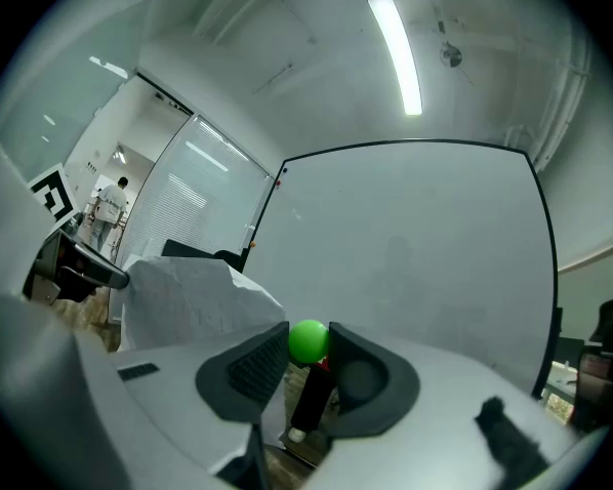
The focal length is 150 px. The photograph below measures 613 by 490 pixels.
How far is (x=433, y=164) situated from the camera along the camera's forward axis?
415mm

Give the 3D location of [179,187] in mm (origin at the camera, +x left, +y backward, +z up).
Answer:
(1338, -1321, 618)

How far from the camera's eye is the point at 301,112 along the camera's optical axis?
2.21 meters

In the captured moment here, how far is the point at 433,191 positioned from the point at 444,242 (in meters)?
0.17

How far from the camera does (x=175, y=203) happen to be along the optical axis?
51.71 inches

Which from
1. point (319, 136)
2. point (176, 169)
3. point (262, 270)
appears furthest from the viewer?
point (319, 136)

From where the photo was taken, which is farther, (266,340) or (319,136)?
(319,136)

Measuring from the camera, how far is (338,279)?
46.9cm

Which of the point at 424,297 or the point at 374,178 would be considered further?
the point at 374,178

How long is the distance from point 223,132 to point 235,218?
1.12 meters

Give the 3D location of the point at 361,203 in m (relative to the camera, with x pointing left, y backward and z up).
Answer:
(-0.192, -0.516, 0.146)

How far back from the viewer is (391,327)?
1.138ft

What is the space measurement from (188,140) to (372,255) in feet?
6.81

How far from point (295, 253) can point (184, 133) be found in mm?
1896

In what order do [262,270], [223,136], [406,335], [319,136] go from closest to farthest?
[406,335]
[262,270]
[223,136]
[319,136]

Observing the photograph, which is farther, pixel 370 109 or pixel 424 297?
pixel 370 109

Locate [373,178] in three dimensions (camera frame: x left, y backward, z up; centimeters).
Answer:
(-24.7, -52.2, 24.5)

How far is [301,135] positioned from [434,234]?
10.446ft

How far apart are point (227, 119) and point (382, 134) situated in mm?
2464

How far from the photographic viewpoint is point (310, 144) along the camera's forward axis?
2913mm

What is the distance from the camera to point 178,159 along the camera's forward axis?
124.7cm

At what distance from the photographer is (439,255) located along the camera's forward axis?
33.9 cm

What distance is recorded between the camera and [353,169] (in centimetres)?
58.6
